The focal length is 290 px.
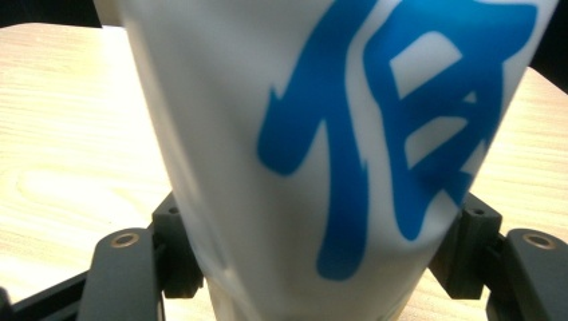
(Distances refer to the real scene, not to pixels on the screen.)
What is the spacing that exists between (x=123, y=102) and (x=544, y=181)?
0.344 m

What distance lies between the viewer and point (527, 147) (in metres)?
0.223

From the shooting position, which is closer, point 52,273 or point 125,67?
point 52,273

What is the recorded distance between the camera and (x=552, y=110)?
0.888ft

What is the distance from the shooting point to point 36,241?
0.153m

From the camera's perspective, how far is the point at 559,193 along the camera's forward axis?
0.184 meters

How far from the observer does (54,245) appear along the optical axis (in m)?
0.151

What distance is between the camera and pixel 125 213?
0.168 meters

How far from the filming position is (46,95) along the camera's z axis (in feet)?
0.940

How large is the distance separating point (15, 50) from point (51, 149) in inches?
11.18

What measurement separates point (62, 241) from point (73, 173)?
0.061 m

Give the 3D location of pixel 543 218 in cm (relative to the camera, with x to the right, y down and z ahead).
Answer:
(15.1, 3.4, 16.8)

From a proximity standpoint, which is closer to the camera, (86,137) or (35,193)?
(35,193)

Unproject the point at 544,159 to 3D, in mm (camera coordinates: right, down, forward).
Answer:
(191, 0, 211)

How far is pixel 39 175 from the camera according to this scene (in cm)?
19.3

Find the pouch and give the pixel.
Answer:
(322,134)

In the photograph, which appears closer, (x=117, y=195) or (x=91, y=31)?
(x=117, y=195)

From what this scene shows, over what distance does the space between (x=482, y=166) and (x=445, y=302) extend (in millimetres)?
117
